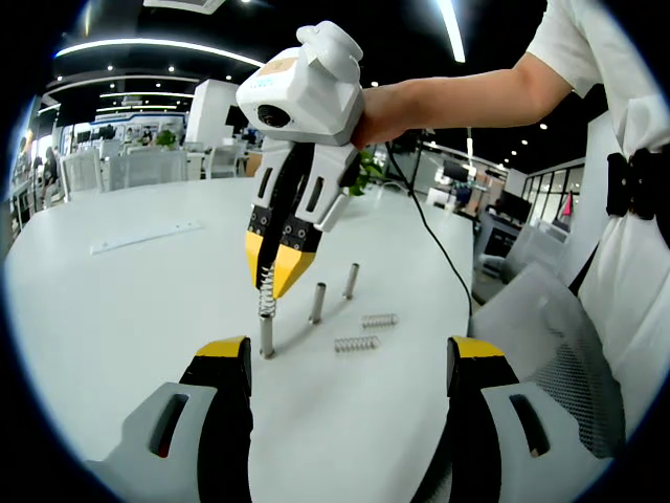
camera to the surface at <320, 166> distance pls
Answer in centimeters. Digits only.
15.1

What's the range from the camera to the surface at <287, 384>? Answer in centimeters. Digits only.
18.5

Can you tell me whether the surface at <201, 82> or the pin seen at <268, 337> is closer to the camera?
pin seen at <268, 337>

